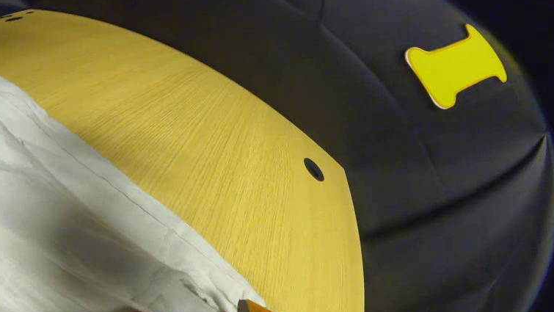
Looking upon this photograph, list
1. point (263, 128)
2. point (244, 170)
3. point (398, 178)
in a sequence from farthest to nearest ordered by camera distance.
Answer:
point (398, 178)
point (263, 128)
point (244, 170)

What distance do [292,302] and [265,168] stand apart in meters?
0.197

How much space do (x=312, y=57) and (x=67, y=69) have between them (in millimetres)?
418

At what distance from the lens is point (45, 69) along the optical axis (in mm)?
177

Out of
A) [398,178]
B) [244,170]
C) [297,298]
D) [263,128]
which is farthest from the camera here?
[398,178]

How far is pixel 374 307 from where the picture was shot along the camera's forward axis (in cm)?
47.9

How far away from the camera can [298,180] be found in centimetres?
36.8

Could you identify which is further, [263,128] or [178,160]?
[263,128]

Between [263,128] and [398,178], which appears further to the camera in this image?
[398,178]

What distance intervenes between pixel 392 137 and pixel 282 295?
1.620 feet

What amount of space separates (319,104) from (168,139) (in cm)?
37.2

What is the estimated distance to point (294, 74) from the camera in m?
0.472

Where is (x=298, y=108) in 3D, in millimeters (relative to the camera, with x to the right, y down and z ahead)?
(53, -125, 536)

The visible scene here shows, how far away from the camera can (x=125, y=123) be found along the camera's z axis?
20.8cm

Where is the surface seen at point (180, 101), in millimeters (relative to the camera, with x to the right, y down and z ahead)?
(-128, -92, 306)

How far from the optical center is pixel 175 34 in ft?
1.363

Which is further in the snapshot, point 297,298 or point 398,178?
point 398,178

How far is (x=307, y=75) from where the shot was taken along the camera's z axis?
470 mm

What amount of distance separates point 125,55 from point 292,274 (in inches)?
17.68

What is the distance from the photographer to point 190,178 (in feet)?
0.711

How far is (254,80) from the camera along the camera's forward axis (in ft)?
1.624

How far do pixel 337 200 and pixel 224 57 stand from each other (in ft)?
1.294

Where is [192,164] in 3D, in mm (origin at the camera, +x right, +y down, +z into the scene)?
(-87, 8, 233)
